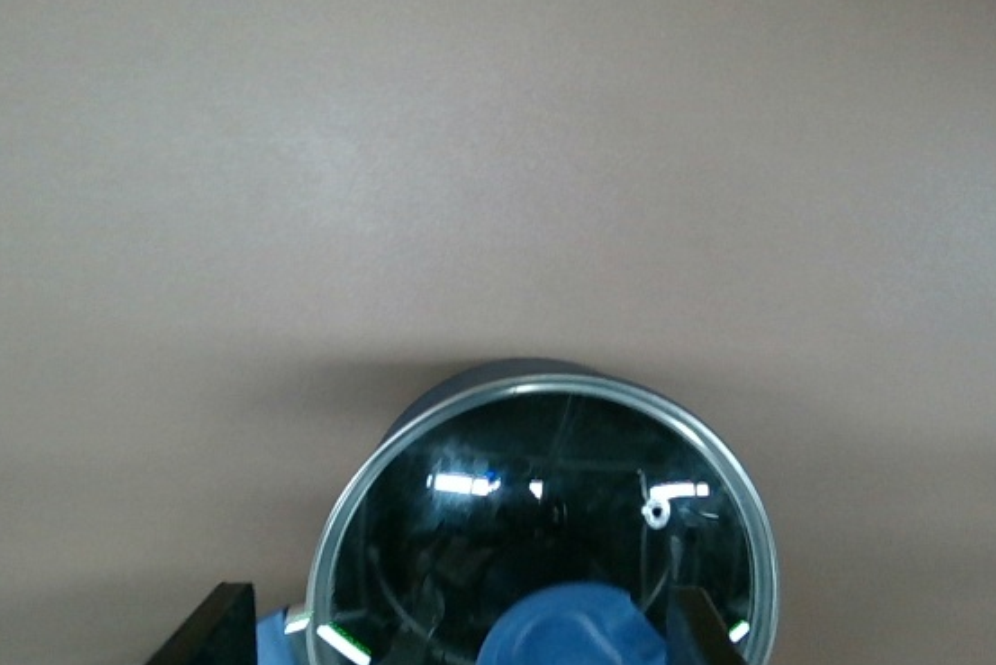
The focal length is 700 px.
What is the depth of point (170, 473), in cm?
31.6
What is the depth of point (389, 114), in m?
0.31
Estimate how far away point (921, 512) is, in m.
0.36
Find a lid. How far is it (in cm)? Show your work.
Location: (532, 482)
Edges: (309, 646), (741, 469)
Size in pixels = sqrt((741 - 309)^2 + (646 - 469)^2) = 467 px
Real size: about 17.4 cm
Depth = focal length * real size / size in pixels = 700 * 17.4 / 467 = 26.1 cm
